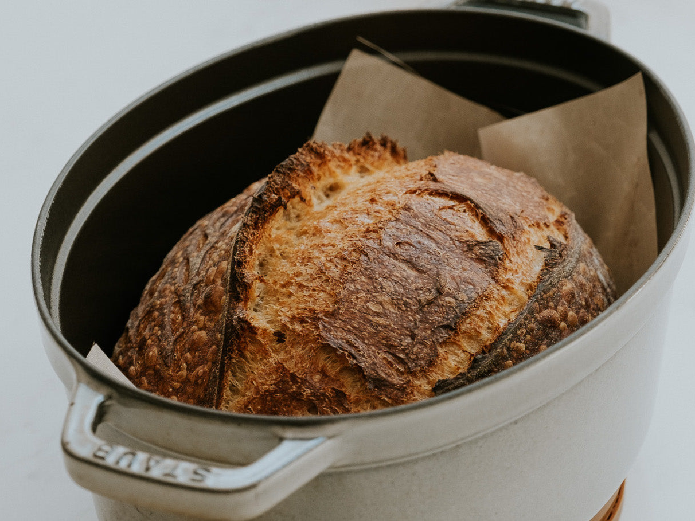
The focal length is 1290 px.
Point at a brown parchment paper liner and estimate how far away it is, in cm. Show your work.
Pixel: (528, 144)
Endpoints: (321, 121), (649, 177)
Span in pixels = sqrt((649 - 321)^2 + (177 - 121)^2) = 333 px
Actual span: about 16.9 cm
Distance = focal length * actual span / span in pixels = 1290 * 16.9 / 333 = 65.5 cm
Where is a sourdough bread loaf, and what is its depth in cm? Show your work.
Pixel: (360, 285)
Endpoints: (124, 333), (589, 243)
Span in pixels = sqrt((589 - 124)^2 + (333 - 243)^2) = 474 px
Actual span: about 19.3 cm
Distance = focal length * actual span / span in pixels = 1290 * 19.3 / 474 = 52.5 cm
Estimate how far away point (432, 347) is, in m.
0.505
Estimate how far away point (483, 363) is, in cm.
50.6
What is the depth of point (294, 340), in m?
0.512
